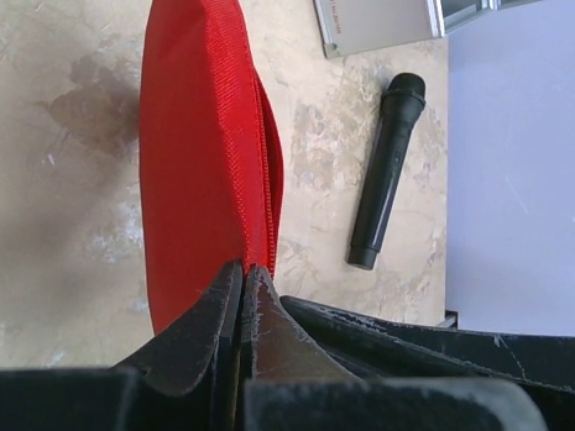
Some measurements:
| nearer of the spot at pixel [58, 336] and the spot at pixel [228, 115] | the spot at pixel [228, 115] |
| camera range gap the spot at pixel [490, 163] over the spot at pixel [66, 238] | 45.5cm |
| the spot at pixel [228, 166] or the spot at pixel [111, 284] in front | the spot at pixel [228, 166] |
